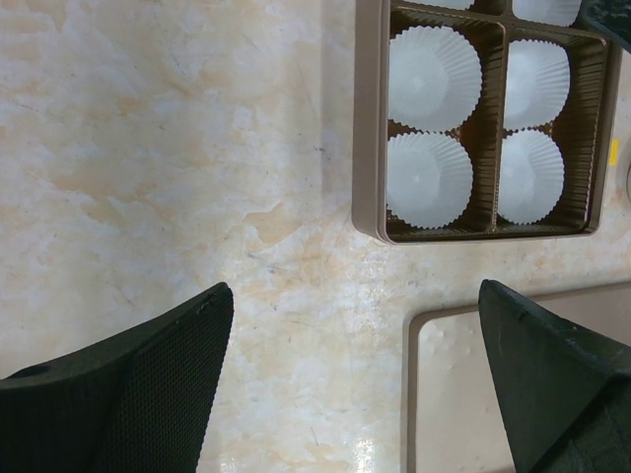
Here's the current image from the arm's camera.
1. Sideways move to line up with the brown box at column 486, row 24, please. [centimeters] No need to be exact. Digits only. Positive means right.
+9
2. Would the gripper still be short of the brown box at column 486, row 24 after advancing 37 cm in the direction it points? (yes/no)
no
